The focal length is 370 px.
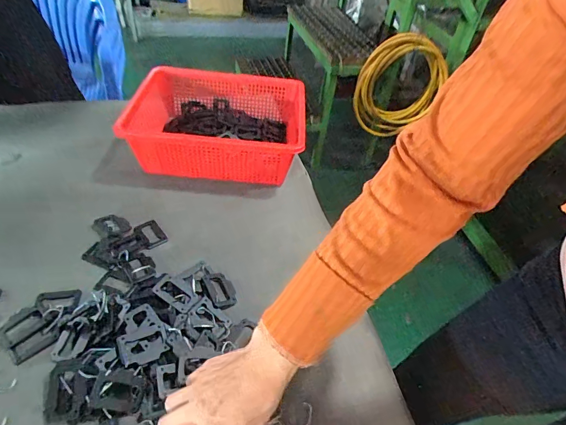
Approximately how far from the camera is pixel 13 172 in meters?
0.641

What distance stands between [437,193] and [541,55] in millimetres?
111

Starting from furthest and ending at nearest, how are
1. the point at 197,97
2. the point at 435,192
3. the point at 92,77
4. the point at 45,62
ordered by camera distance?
the point at 92,77 → the point at 45,62 → the point at 197,97 → the point at 435,192

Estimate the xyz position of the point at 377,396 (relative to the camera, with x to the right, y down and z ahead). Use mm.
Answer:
(108, 210, 418)

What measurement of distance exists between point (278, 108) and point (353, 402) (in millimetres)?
564

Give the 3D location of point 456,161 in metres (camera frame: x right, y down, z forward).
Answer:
(0.123, -0.036, 0.260)

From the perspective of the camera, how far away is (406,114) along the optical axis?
62.11 inches

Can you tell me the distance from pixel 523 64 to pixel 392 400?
0.364m

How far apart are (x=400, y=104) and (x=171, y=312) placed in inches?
84.16

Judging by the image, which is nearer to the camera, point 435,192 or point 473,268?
point 435,192

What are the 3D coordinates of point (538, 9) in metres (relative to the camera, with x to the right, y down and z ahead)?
(0.137, -0.109, 0.196)

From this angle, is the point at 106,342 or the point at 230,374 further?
the point at 106,342

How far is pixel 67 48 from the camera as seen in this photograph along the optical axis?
3.764 feet

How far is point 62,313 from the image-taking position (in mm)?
452

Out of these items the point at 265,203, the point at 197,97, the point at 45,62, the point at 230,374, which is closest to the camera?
the point at 230,374

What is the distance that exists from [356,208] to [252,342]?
0.151 metres

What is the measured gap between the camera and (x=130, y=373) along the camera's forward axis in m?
0.388

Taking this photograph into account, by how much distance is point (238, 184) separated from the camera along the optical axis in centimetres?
64.4

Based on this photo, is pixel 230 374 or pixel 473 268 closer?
pixel 230 374

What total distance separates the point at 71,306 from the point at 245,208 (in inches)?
11.20

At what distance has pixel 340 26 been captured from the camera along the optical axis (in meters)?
2.059

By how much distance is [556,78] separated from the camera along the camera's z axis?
0.664 feet

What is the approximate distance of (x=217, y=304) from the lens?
1.542ft
